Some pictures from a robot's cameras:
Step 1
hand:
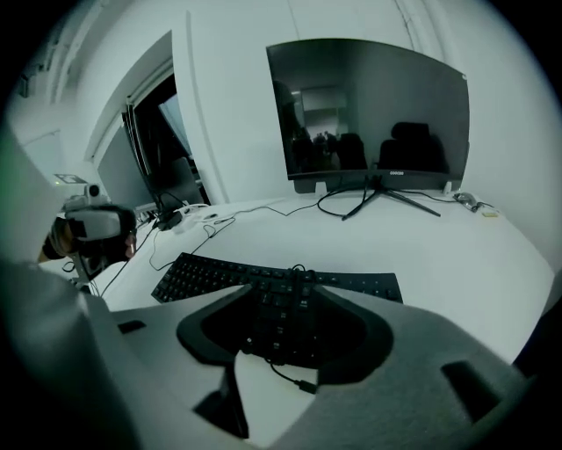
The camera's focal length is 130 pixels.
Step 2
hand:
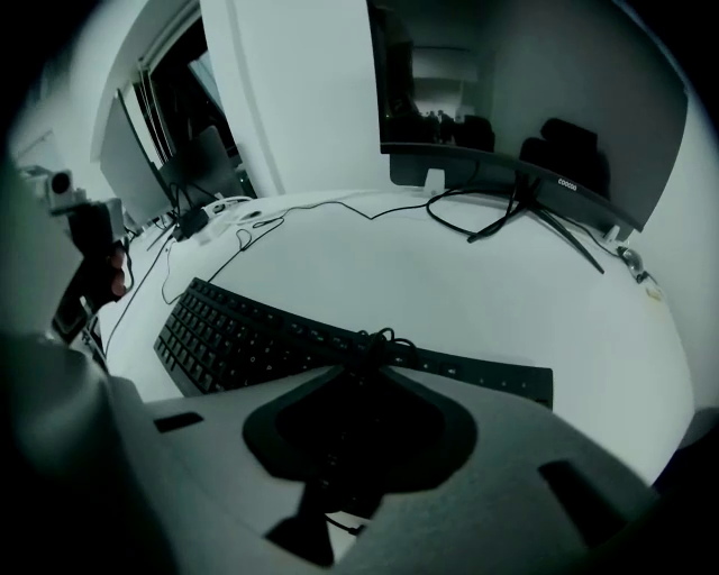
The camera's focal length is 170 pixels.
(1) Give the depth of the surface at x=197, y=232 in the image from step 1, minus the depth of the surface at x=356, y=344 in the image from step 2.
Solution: 0.286 metres
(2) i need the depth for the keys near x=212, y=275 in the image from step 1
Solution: ~0.220 metres
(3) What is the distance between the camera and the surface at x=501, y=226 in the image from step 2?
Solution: ~0.231 metres
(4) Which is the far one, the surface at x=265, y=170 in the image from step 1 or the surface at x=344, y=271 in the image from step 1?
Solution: the surface at x=265, y=170 in the image from step 1
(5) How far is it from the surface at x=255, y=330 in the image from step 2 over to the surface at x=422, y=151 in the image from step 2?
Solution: ~0.304 metres
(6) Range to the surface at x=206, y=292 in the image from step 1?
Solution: ~0.192 metres
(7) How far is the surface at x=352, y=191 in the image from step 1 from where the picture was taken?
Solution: ~0.462 metres
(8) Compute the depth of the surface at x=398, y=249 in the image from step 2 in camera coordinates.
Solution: ~0.229 metres
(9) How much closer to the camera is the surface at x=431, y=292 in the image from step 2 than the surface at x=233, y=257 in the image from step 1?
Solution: 0.112 metres
